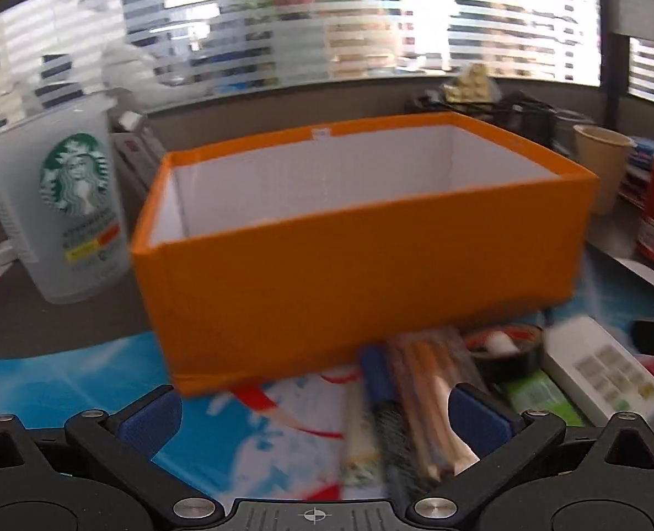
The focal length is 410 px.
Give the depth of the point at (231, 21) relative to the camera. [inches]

Roughly 16.3 inches.

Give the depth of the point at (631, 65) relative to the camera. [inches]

Roughly 19.3 inches.

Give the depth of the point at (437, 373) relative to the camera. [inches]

Roughly 7.7 inches.

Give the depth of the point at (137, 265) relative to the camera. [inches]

Roughly 7.3 inches.

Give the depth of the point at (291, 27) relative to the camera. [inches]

Roughly 17.1 inches.

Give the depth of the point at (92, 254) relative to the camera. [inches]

Roughly 13.1 inches.

